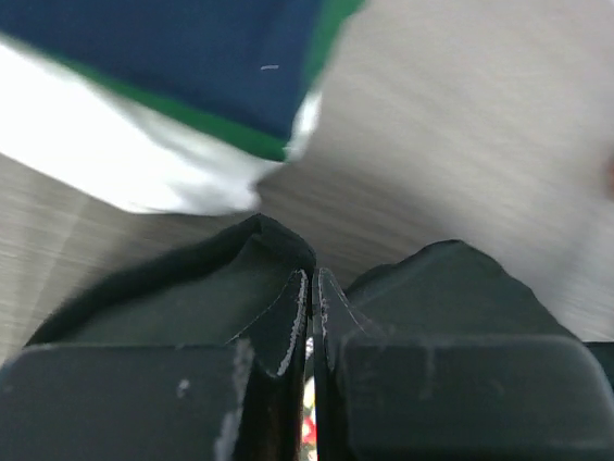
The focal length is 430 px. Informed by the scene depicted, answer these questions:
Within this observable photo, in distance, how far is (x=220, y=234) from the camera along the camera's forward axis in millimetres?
348

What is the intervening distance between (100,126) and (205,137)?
62 millimetres

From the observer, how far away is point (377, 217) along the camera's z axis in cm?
39.2

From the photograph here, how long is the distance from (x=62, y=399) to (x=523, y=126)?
1.531ft

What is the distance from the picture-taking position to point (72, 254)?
1.037 ft

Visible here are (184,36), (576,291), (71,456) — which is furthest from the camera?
(576,291)

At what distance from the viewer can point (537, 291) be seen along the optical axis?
1.622 feet

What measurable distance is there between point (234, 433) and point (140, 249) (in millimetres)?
323

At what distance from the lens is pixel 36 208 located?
0.300 metres

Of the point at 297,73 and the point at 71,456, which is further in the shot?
the point at 297,73

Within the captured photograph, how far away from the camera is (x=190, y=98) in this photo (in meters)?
0.228

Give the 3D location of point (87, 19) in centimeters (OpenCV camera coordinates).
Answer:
(-10.7, -10.3, 20.8)

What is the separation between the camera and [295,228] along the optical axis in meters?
0.368

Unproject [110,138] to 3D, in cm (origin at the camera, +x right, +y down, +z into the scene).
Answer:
(-12.0, -5.6, 26.3)

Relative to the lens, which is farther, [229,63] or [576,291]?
[576,291]

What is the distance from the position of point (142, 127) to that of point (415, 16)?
0.782ft

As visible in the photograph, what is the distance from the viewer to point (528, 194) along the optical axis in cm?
44.6
